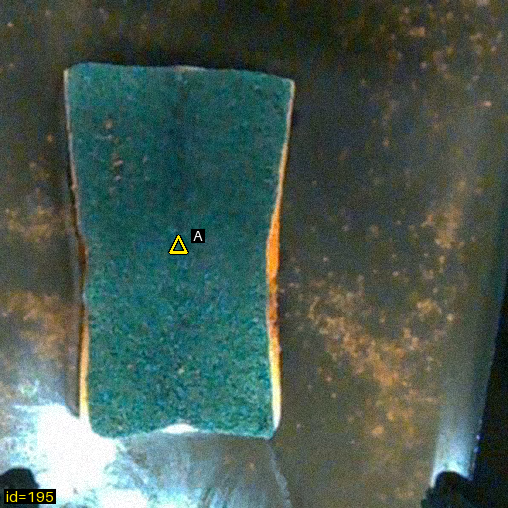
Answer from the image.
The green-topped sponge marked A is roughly 4.6 centimeters across.
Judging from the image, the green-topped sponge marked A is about 8.5 centimeters long.
